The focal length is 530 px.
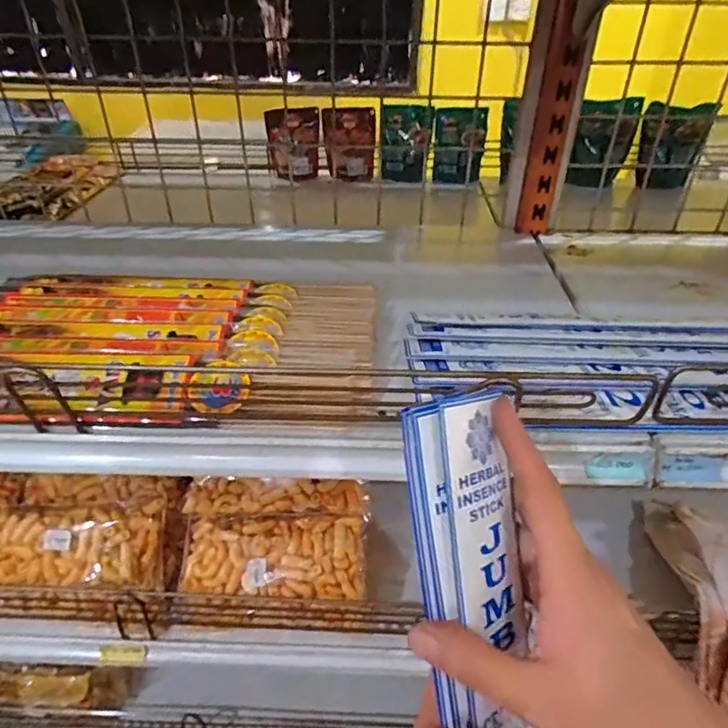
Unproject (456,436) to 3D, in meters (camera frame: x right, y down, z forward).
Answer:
(0.041, 0.032, 0.234)

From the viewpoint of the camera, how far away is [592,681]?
0.647ft

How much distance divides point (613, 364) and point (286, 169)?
73.0cm

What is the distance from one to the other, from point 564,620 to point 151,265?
1.581 ft

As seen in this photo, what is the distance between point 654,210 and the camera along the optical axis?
894mm

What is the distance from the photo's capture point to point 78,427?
33.6cm

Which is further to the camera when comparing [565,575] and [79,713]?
[79,713]

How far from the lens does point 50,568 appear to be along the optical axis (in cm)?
47.6

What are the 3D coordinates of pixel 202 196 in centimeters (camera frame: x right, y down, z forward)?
(-19.2, -19.8, 63.3)

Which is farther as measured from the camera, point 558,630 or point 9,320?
point 9,320

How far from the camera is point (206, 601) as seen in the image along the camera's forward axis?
0.481 m

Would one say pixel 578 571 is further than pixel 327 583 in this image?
No

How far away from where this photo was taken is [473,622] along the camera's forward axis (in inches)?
9.00

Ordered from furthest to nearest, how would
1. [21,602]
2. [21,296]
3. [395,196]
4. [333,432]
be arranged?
1. [395,196]
2. [21,602]
3. [21,296]
4. [333,432]

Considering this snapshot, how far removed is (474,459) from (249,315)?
233 mm

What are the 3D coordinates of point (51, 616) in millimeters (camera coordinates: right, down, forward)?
(-297, 240, 507)

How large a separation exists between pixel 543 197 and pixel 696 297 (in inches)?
7.25

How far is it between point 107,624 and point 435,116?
2.783 feet

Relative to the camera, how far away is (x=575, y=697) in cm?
19.7

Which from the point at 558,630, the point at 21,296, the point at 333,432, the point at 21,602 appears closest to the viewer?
the point at 558,630

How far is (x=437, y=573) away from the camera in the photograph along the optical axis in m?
0.231

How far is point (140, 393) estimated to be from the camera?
0.339 meters

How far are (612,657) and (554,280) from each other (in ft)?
1.209
